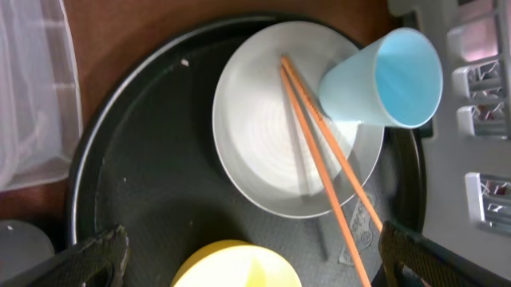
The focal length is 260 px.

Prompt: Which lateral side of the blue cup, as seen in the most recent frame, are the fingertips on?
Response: left

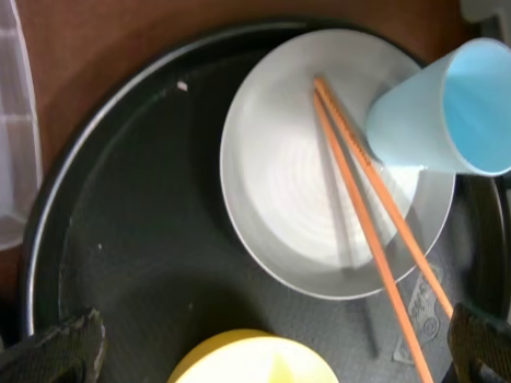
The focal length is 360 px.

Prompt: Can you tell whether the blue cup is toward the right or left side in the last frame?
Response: right

